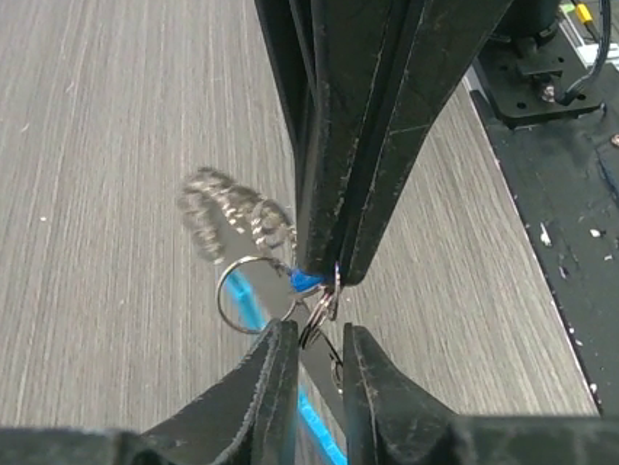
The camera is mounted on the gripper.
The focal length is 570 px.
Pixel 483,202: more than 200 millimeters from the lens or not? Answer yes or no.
yes

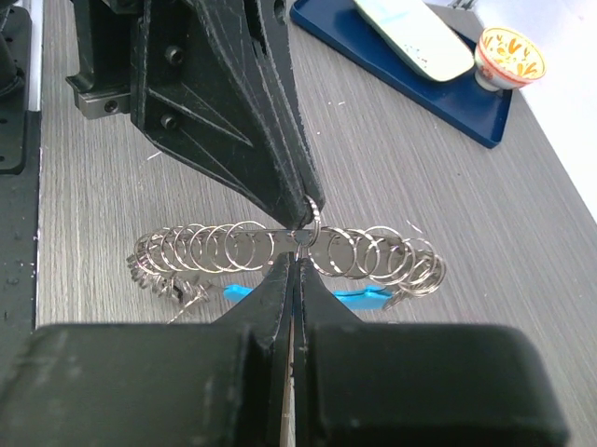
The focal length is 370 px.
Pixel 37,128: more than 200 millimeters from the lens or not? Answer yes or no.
yes

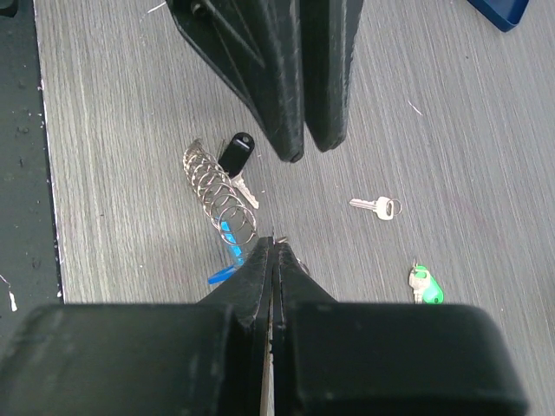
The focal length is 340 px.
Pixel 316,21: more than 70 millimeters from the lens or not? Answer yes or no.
yes

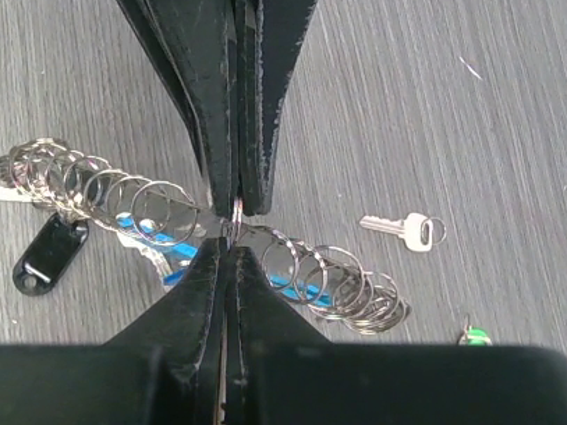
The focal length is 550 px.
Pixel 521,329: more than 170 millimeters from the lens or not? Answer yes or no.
yes

